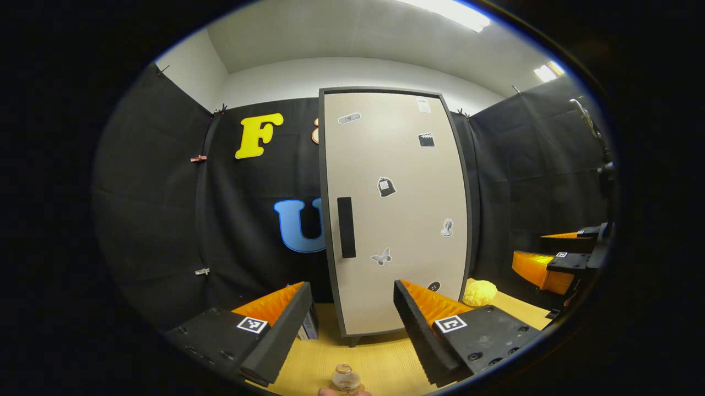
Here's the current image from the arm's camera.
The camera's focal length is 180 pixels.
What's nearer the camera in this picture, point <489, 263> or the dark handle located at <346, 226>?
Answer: The dark handle located at <346, 226>.
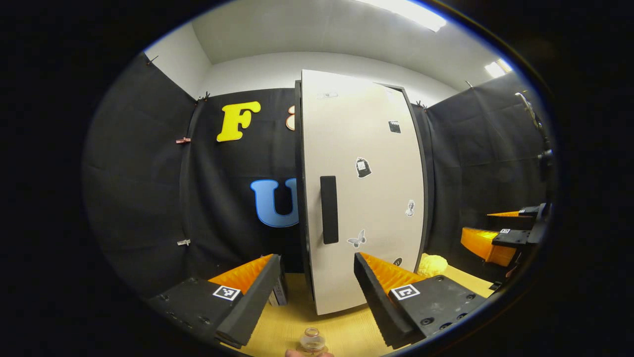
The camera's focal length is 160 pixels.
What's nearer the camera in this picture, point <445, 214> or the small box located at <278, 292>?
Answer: The small box located at <278, 292>.
